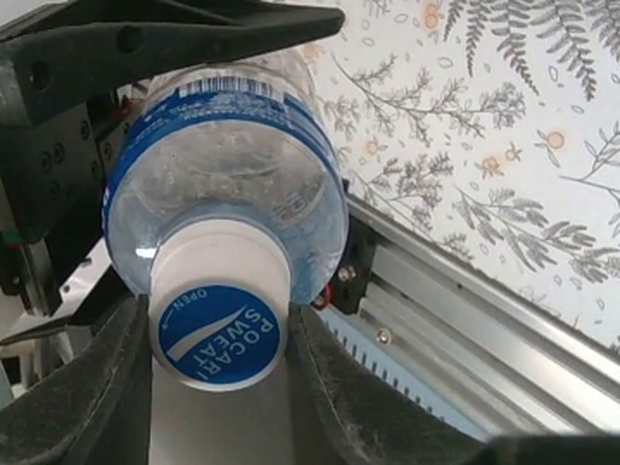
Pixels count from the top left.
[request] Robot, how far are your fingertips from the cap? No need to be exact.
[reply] 2 cm in a straight line.
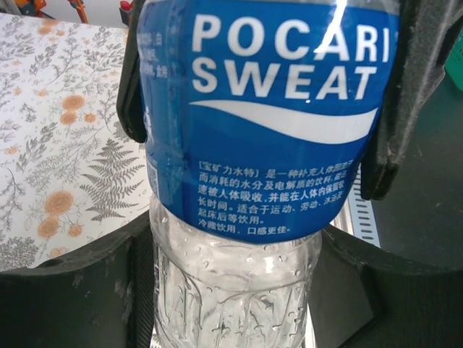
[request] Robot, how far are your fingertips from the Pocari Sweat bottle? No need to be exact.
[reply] 11 cm in a straight line.
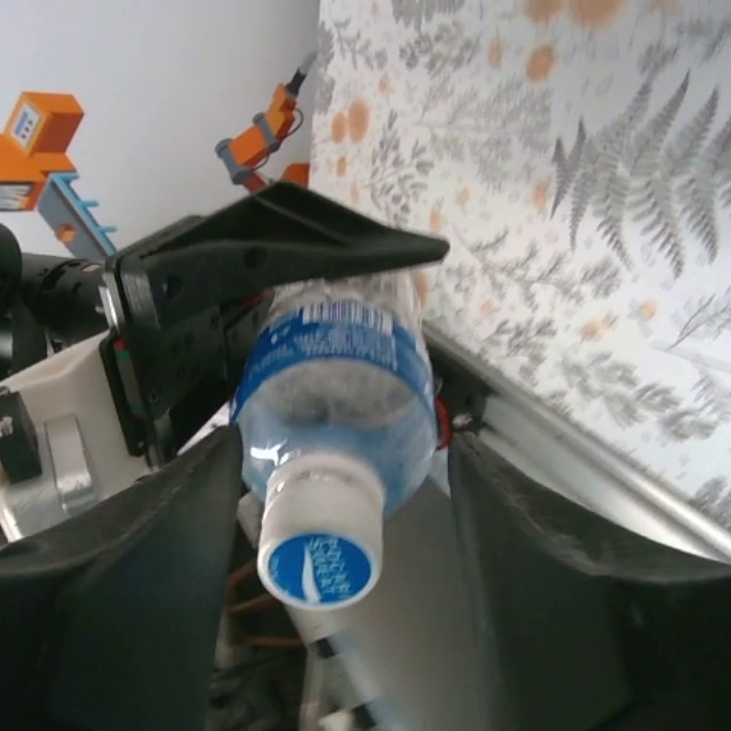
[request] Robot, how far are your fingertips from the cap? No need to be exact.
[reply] 3 cm in a straight line.
